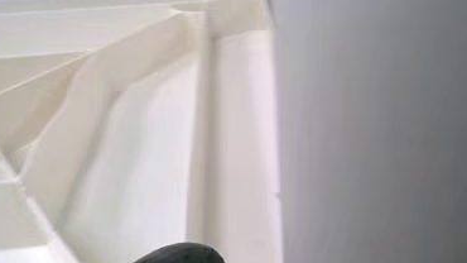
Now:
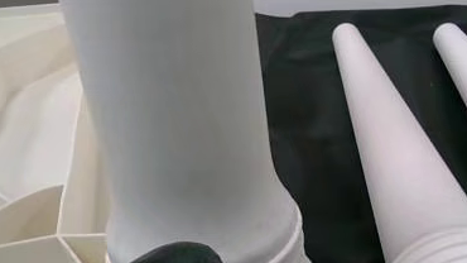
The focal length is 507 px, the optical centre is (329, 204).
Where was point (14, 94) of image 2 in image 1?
[117, 99]
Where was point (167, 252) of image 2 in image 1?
on the gripper
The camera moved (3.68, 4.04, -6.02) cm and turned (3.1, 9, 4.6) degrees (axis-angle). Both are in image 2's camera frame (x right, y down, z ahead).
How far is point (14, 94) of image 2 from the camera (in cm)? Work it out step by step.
Match in image 1: (117, 99)
Lens distortion: small
Without the rotation = (117, 99) rotated by (-3.1, -9, -4.6) degrees = (11, 142)
Parallax in y = 142 − 94 = 48 px
Pixels from centre = 142 − 204 = -62 px
Depth = (focal length × move down − pixels from centre × move ahead) / parallax = (507 × 4.04 − (-62) × (-6.02)) / 48 = (2048.28 − 373.24) / 48 = 1675.04 / 48 = 34.9 cm
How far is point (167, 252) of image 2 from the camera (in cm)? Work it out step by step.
Match in image 1: it moves with the camera, so can't triangulate
Depth ≈ 8.9 cm
